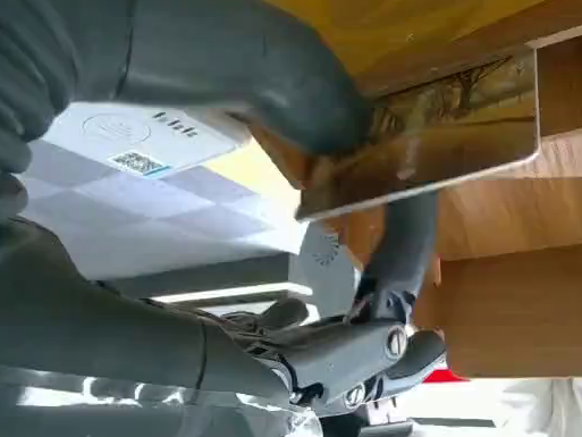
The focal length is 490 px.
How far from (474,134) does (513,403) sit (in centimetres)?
75.1

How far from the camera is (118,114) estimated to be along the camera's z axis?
0.778ft

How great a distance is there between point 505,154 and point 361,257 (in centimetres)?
11.5

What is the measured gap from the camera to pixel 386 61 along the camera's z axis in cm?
13.3

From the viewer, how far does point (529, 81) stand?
0.326 ft

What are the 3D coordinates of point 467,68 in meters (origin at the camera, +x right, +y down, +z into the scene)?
(0.044, -0.037, 0.118)

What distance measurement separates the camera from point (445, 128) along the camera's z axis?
10.7 cm

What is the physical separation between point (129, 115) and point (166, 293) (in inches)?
101.63

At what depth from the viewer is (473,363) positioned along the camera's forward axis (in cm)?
23.5

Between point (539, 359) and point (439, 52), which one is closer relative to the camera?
point (439, 52)

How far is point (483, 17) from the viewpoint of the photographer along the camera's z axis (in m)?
0.117

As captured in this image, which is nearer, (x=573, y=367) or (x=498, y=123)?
(x=498, y=123)

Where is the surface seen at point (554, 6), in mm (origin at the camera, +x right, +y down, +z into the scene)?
(61, -50, 106)

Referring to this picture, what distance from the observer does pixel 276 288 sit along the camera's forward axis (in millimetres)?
2568

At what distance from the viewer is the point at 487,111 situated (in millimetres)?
101

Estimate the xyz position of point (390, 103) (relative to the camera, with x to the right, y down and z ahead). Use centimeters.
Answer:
(2.7, -3.0, 12.8)

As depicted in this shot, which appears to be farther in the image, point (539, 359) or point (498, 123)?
point (539, 359)

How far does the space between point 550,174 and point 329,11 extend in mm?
95

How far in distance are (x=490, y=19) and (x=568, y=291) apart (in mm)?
159

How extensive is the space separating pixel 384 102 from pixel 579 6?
5.1 centimetres

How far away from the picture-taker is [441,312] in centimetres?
25.5
